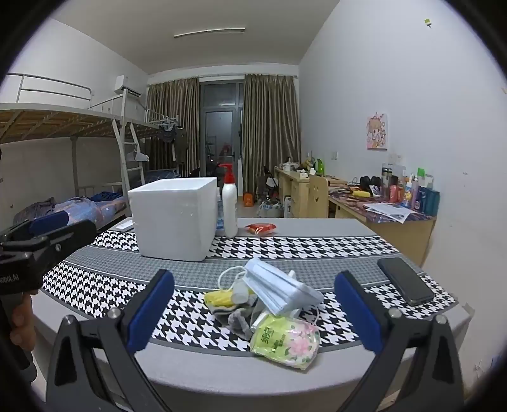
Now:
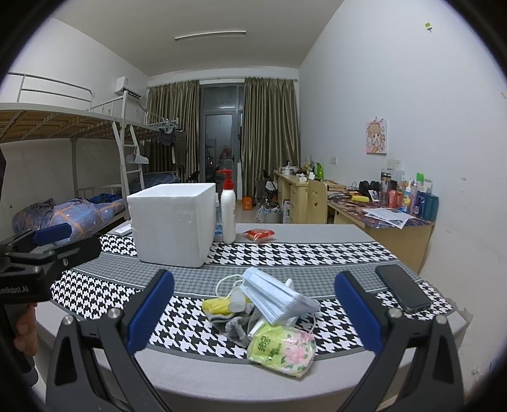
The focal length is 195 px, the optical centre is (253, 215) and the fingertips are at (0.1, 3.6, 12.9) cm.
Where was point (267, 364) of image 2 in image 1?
[271, 356]
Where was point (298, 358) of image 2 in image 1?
[302, 349]
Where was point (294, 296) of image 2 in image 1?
[298, 286]
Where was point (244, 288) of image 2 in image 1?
[247, 280]
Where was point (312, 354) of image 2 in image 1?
[316, 346]
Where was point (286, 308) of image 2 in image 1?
[290, 298]
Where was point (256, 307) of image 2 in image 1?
[259, 298]
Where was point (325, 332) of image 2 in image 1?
[329, 324]
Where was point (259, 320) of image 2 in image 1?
[263, 311]
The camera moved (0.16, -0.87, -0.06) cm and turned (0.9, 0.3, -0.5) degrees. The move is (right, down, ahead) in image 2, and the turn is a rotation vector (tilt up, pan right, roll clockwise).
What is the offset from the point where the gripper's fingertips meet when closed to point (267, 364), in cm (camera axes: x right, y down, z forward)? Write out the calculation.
Match in image 1: (271, 356)
Lens distortion: too large to triangulate
Depth by eye ≈ 17.4 cm
Right of the camera ≈ 1.6 cm
Down from the camera ≈ 17.0 cm
Offset = (right, down, depth) - fingertips = (1.6, 17.0, 17.4) - (0.1, 3.6, 12.9) = (1.5, 13.4, 4.5) cm
Between the fingers? no
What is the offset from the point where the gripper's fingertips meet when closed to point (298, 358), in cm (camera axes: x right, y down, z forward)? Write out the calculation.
Match in image 1: (302, 349)
Lens distortion: too large to triangulate
Depth by eye ≈ 17.0 cm
Right of the camera ≈ 4.9 cm
Down from the camera ≈ 15.9 cm
Offset = (right, down, depth) - fingertips = (4.9, 15.9, 17.0) - (0.1, 3.6, 12.9) = (4.8, 12.3, 4.1) cm
Between the fingers? no
